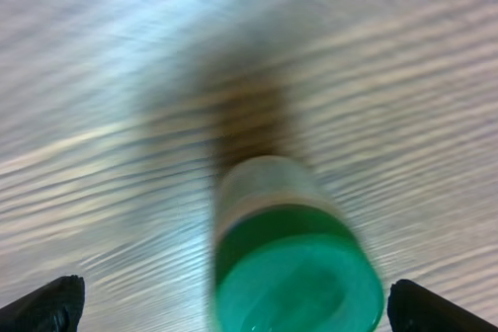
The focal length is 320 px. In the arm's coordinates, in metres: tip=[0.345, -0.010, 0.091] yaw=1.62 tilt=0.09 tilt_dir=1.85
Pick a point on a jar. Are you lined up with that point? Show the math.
Jar: at (294, 277)
Where the gripper would land: (234, 272)
Error right in the image ≈ 0.020 m
Error up in the image ≈ -0.001 m
Image right, in the arm's axes = (cos(yaw), sin(yaw)) = (cos(1.62), sin(1.62)) = (-0.049, 0.999)
Image up, in the arm's axes = (-sin(yaw), cos(yaw)) = (-0.999, -0.049)
Move = error right × image right + error up × image up = 0.020 × (-0.049, 0.999) + (-0.001) × (-0.999, -0.049) = (0.000, 0.020) m
Goal = tip + move = (0.345, -0.010) + (0.000, 0.020) = (0.345, 0.010) m
Distance to move = √(0.000² + 0.020²) = 0.02000 m
Lined up (within 0.02 m)? 0.02000 ≥ 0.02, so no
